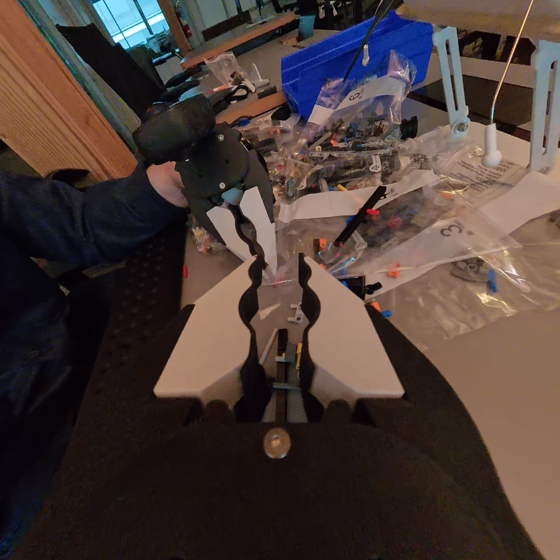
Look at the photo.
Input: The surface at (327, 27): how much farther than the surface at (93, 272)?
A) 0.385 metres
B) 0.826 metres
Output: B) 0.826 metres
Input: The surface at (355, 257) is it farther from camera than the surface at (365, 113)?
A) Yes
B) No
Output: B) No
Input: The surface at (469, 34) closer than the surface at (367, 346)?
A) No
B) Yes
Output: A) No
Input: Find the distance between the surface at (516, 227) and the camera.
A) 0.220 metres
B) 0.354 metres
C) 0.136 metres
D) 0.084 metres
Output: A) 0.220 metres
